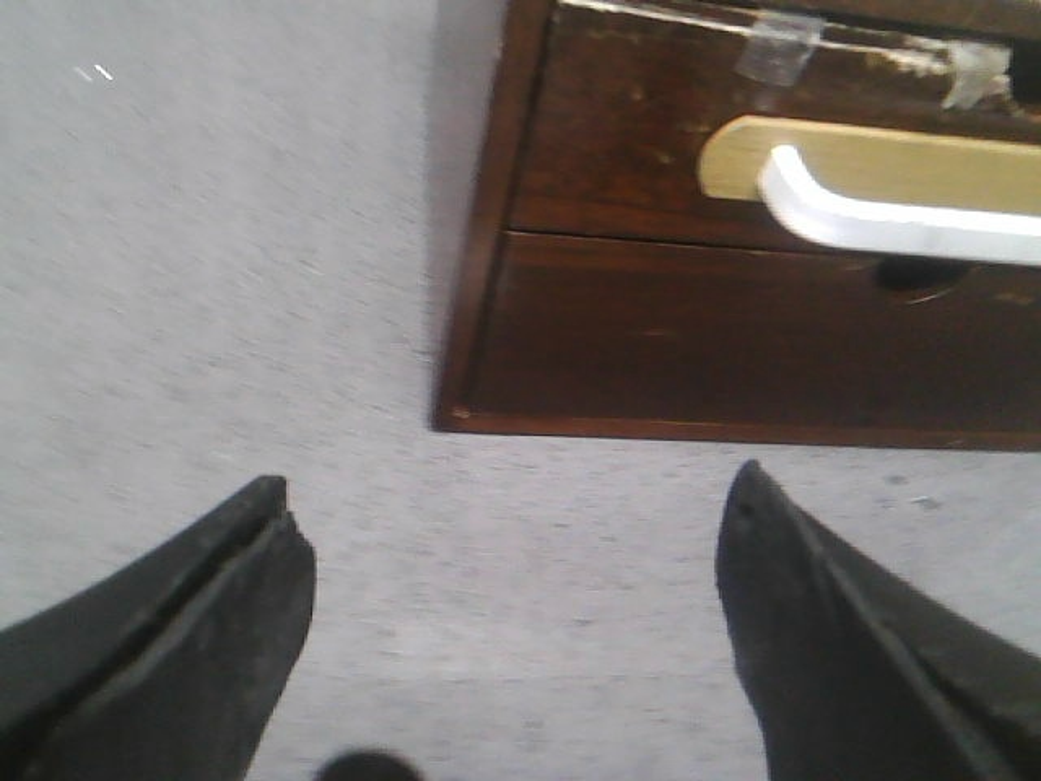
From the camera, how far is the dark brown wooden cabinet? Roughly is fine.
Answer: about 287 mm
